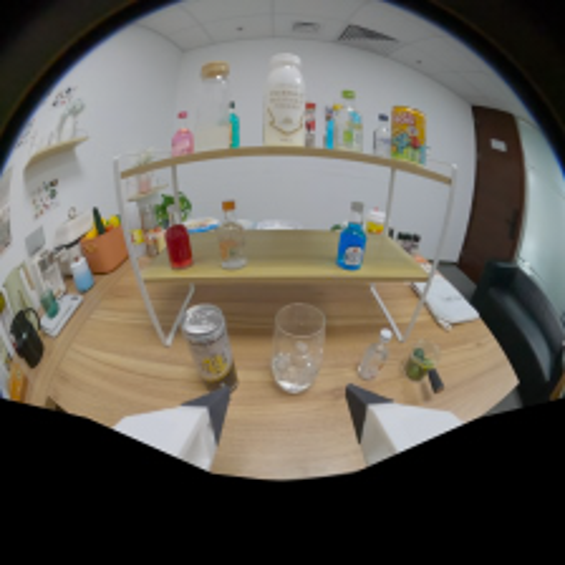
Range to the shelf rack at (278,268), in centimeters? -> Roughly 32.0 cm.
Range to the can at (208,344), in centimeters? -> Roughly 24.0 cm.
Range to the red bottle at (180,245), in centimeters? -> Roughly 29.6 cm.
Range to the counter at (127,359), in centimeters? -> Roughly 33.7 cm.
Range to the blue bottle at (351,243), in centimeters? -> Roughly 29.6 cm.
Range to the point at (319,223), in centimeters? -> Roughly 212.9 cm.
